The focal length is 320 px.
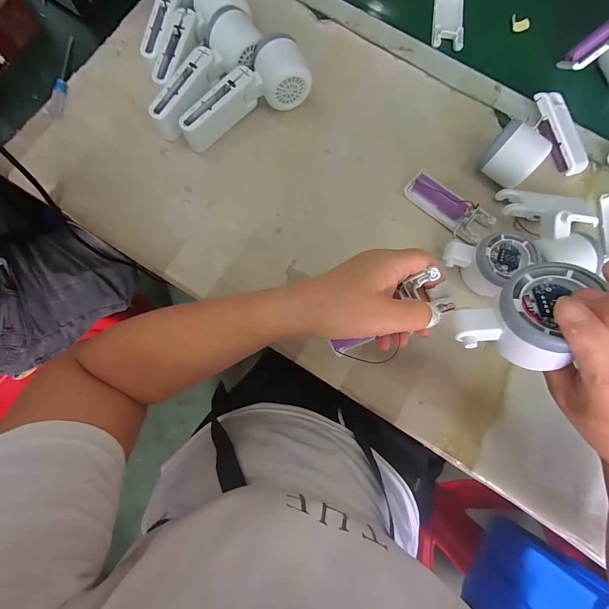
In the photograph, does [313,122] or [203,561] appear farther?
[313,122]

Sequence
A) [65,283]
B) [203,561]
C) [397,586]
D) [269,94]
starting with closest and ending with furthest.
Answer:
[203,561]
[397,586]
[269,94]
[65,283]

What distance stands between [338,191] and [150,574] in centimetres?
37.3

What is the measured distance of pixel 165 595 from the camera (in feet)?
0.525

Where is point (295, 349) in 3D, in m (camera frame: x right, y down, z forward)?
(-0.009, 0.048, 0.340)

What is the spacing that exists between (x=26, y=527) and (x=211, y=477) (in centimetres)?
20.5

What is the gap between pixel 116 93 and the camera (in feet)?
1.259

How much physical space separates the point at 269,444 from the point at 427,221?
321mm

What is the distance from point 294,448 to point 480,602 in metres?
0.381

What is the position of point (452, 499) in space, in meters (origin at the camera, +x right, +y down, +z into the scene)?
(0.402, 0.529, 0.856)

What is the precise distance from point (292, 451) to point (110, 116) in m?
0.452

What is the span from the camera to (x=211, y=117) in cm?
35.3

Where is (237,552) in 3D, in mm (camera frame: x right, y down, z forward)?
(-41, 152, 194)

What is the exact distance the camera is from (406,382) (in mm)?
340

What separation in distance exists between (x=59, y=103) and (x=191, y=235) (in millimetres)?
237

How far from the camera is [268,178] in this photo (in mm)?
377

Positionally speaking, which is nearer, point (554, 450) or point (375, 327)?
point (375, 327)

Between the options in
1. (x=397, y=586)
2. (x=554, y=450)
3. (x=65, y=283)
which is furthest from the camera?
(x=65, y=283)

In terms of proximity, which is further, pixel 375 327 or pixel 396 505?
pixel 396 505

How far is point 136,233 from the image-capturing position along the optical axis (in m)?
0.362

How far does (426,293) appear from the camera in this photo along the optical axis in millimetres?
255

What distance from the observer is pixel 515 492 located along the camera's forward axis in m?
0.319

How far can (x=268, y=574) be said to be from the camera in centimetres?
19.0
